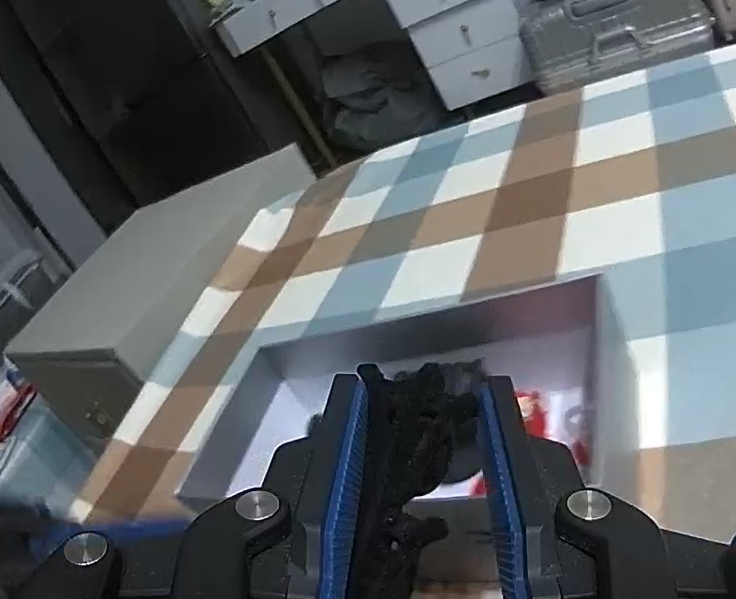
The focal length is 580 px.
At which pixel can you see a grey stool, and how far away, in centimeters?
(97, 352), 51.5 centimeters

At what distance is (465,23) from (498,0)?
0.125 meters

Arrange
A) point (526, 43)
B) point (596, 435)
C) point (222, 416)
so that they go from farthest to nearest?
point (526, 43)
point (222, 416)
point (596, 435)

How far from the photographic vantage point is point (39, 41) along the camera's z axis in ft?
7.069

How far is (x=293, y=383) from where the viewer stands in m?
0.313

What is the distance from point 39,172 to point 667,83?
123.60 inches

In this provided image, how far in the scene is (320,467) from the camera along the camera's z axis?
0.092 meters

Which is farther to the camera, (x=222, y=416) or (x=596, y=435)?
(x=222, y=416)

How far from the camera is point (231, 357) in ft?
1.499

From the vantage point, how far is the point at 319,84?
6.828 ft

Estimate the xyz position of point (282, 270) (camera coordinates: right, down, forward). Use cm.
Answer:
(-8.0, -2.6, 53.7)

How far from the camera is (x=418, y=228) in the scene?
462 millimetres

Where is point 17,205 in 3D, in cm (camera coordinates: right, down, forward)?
(-208.6, -49.3, 292.6)

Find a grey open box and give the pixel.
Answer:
(584,306)

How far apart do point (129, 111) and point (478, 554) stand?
2.421m

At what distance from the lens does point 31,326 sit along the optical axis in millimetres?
765

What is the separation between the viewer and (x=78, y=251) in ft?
10.059

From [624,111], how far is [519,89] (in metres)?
1.349
